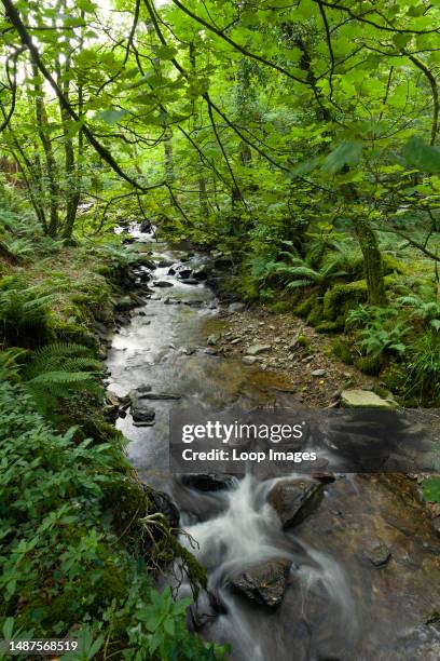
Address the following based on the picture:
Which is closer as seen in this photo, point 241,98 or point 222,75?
point 222,75

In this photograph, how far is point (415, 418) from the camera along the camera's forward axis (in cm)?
530

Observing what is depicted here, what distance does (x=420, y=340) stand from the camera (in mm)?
5699

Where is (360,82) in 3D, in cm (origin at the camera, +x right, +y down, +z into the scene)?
(62, -109, 166)

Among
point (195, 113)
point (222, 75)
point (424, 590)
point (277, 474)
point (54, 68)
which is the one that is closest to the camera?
point (195, 113)

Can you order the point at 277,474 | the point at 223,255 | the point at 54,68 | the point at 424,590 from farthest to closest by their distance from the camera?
the point at 223,255 > the point at 277,474 > the point at 424,590 > the point at 54,68

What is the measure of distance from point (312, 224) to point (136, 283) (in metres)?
5.92

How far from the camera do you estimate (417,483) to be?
4621 mm

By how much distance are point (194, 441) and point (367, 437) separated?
2584 millimetres

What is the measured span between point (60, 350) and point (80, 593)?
329 cm

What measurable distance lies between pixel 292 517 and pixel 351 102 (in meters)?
4.15

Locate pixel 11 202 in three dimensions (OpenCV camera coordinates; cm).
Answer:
(-681, -417, 1223)

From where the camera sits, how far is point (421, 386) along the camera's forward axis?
552 centimetres

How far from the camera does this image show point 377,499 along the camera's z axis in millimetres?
4520

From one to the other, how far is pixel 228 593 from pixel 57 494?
7.51 ft

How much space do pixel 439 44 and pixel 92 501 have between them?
318 centimetres

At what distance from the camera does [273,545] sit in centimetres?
427

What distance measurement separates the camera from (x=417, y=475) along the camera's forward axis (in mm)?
4711

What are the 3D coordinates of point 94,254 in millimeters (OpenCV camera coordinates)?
(-3926, -2376, 11711)

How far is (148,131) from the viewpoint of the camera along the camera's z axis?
2.19m

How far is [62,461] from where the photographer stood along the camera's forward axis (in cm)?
257
